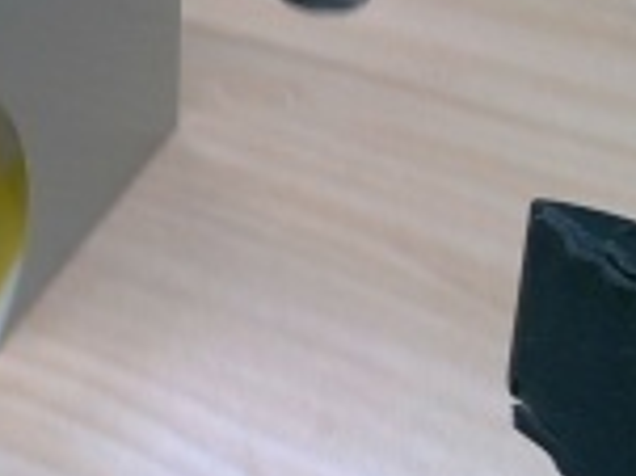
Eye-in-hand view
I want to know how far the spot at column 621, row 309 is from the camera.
Estimated at 8.6 centimetres.
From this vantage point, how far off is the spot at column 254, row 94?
Depth: 40.9 centimetres.
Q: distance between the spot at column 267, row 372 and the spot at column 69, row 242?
8.5 centimetres or so.
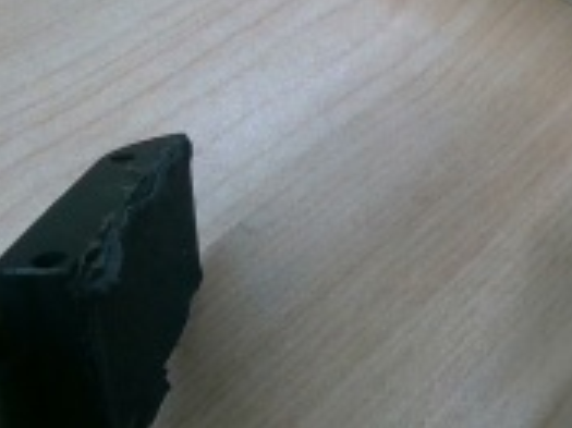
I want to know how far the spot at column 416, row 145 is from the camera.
Estimated at 11.3 centimetres.
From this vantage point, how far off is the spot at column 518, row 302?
Depth: 10.2 centimetres.
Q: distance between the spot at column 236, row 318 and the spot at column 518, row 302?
4.1 centimetres or so.
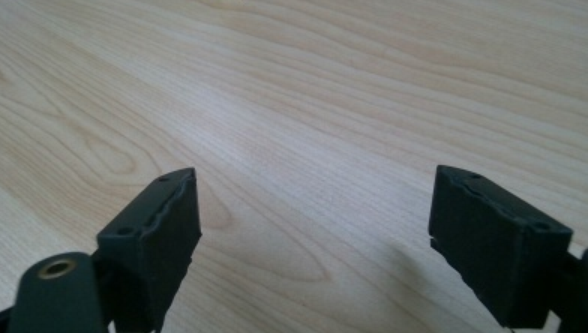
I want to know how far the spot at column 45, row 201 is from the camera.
Estimated at 12.7 centimetres.
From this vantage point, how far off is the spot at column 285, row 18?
Depth: 19.0 centimetres.
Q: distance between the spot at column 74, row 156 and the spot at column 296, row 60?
11.4 centimetres or so.
